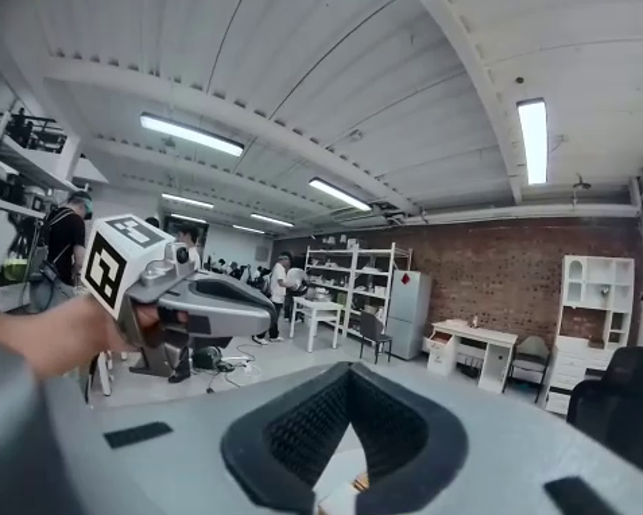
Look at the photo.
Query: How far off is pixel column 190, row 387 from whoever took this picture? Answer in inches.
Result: 66.5 in
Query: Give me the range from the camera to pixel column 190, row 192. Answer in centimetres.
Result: 509.5 cm
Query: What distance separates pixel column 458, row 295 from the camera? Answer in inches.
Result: 115.1 in
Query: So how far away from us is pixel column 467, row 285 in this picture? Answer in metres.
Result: 2.842 m
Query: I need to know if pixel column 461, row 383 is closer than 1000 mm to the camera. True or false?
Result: false
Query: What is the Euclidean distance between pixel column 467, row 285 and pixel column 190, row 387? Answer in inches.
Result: 158.5 in
